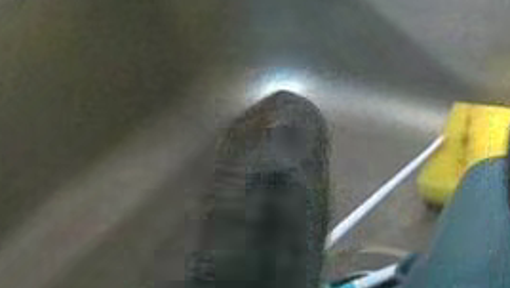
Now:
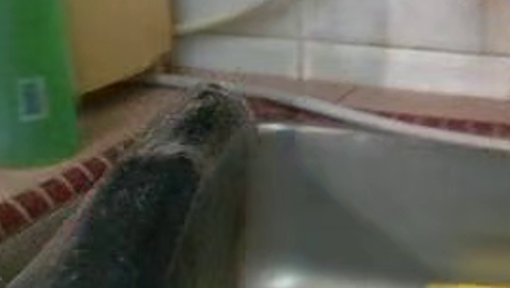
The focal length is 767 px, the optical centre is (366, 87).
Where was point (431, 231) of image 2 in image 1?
[461, 37]
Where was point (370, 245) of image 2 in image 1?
[389, 49]
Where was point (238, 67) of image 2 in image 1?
out of view
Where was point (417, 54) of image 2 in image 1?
out of view
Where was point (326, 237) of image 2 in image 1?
[339, 38]
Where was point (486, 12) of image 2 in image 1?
out of view
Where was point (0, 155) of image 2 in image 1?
out of view
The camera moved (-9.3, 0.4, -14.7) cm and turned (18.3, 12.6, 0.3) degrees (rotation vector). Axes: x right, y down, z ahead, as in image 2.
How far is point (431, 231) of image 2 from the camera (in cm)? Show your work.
Same point in image 1: (461, 37)
Lens distortion: small
Without the rotation = (461, 37) rotated by (-18.3, -12.6, -0.3) degrees = (291, 287)
Shift in x = 291 - 431 = -140 px
Pixels from centre = 291 - 366 = -75 px
Depth = (focal length × move right - pixels from centre × move ahead) / shift = (767 × (-9.3) - (-75) × (-14.7)) / (-140) = (-7133.1 - 1102.5) / (-140) = -8235.6 / (-140) = 58.8 cm
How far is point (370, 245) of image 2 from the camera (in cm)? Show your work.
Same point in image 1: (389, 49)
Lens distortion: small
Without the rotation = (389, 49) rotated by (-18.3, -12.6, -0.3) degrees = (215, 302)
Shift in x = 215 - 370 = -155 px
Pixels from centre = 215 - 366 = -151 px
Depth = (focal length × move right - pixels from centre × move ahead) / shift = (767 × (-9.3) - (-151) × (-14.7)) / (-155) = (-7133.1 - 2219.7) / (-155) = -9352.8 / (-155) = 60.3 cm
